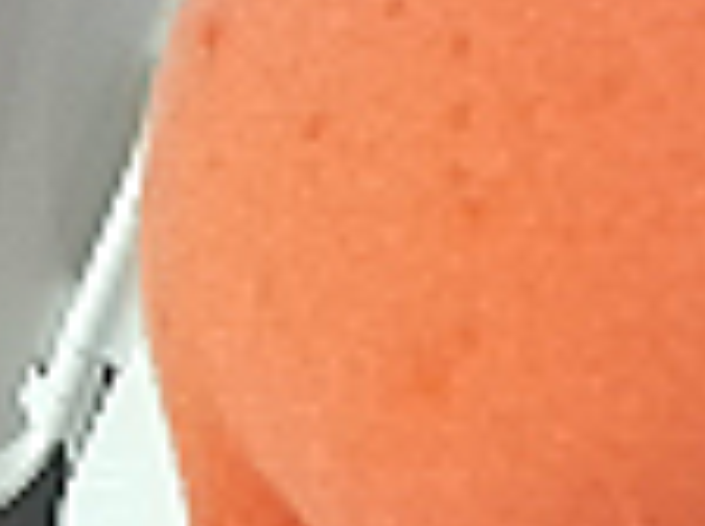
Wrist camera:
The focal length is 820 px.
Input: In this picture, how far from the camera is the spot at (23, 361)?
Output: It's roughly 0.336 m from the lens.
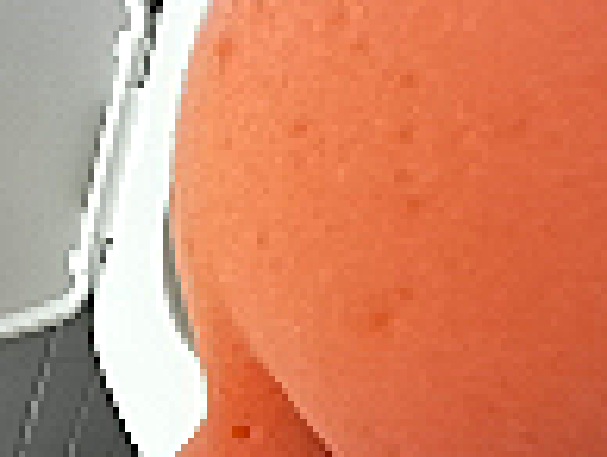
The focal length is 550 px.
Input: In this picture, how far from the camera is the spot at (59, 453)?
Output: It's roughly 0.887 m from the lens.
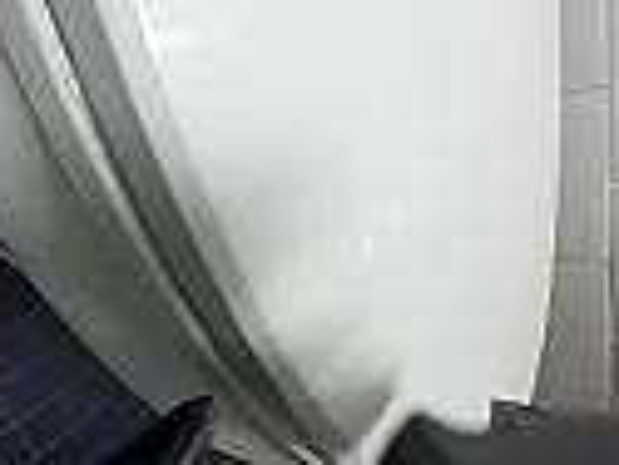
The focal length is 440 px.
Input: In this picture, how far from the camera is the spot at (32, 393)?
Output: It's roughly 0.480 m from the lens.
